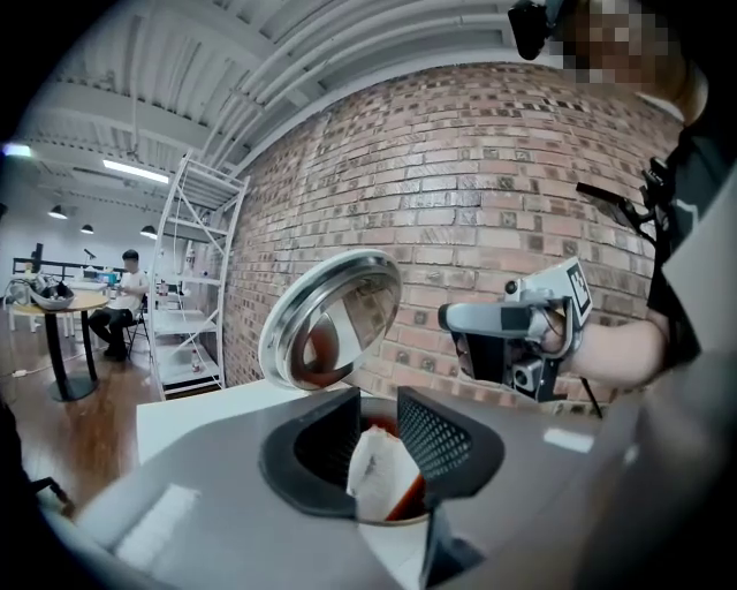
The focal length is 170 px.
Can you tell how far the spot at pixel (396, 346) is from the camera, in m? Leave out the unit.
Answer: 0.516
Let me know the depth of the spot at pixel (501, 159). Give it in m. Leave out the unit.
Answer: 0.380
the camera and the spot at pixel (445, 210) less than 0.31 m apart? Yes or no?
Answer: No
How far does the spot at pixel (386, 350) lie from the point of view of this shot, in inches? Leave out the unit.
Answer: 20.9
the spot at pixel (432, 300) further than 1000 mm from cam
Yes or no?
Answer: No
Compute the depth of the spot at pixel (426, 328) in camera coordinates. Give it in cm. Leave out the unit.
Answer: 47.7
